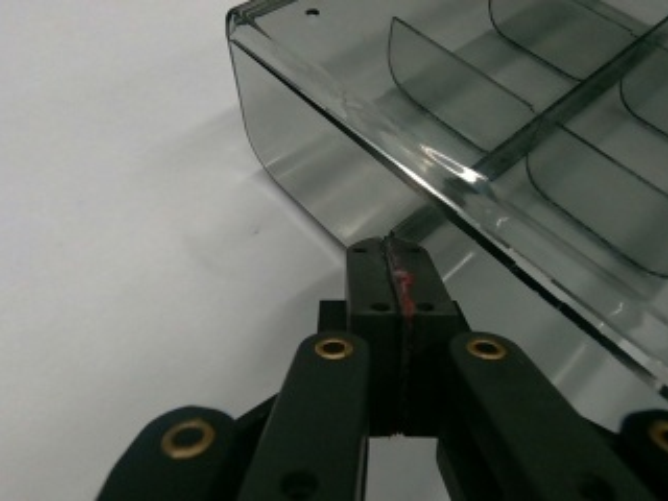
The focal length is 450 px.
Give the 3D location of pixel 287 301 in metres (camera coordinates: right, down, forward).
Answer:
(-0.013, 0.014, 0.127)

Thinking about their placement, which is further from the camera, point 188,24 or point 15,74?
point 188,24

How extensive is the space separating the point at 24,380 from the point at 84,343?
0.016 m

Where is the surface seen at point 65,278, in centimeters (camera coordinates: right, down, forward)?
(-7.5, 0.8, 12.7)

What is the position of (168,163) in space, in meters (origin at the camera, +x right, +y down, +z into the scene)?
(-0.055, -0.029, 0.150)

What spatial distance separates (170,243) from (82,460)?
0.060m

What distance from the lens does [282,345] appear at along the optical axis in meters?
0.121

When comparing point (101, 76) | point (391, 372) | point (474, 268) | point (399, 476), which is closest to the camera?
point (391, 372)

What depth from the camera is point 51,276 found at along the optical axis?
0.127 metres

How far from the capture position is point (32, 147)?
0.151 m

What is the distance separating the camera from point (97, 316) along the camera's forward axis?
0.401 feet

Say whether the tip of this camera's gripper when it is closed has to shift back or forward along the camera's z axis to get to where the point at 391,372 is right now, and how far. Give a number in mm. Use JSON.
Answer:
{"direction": "back", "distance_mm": 35}

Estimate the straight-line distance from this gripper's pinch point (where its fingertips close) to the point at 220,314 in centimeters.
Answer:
4.4

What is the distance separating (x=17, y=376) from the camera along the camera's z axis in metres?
0.113

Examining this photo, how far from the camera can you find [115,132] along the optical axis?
15.6cm

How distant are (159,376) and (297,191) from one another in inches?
2.54

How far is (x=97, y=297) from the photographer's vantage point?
12.5 centimetres

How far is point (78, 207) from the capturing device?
0.459 ft

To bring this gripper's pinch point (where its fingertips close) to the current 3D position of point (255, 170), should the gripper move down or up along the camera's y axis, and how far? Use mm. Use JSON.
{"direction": "up", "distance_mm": 34}

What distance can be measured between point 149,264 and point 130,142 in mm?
49

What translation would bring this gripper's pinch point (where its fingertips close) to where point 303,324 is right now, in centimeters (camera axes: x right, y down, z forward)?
(-1.9, 1.3, 1.0)

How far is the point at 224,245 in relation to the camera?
13.5 centimetres

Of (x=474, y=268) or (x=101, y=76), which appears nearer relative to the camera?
(x=474, y=268)

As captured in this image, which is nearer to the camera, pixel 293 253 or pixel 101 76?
pixel 293 253

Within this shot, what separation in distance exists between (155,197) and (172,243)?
19 millimetres

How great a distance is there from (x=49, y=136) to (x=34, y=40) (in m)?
0.056

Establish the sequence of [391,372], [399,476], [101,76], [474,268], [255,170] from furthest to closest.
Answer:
[101,76], [255,170], [474,268], [399,476], [391,372]
